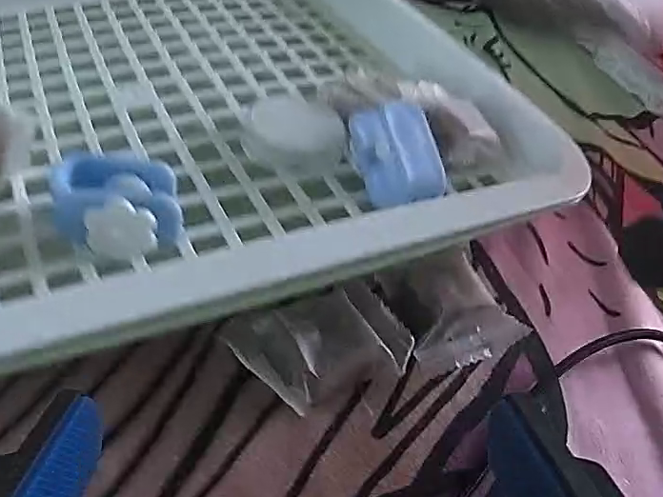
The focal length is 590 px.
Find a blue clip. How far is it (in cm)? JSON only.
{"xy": [104, 197], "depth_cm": 16.3}
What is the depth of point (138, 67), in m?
0.255
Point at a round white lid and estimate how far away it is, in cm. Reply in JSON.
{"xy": [292, 131], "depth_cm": 21.8}
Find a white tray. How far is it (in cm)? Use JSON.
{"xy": [144, 294], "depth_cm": 13.6}
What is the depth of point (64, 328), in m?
0.125
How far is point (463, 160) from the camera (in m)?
0.221
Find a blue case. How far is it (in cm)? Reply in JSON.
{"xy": [397, 155], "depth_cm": 19.7}
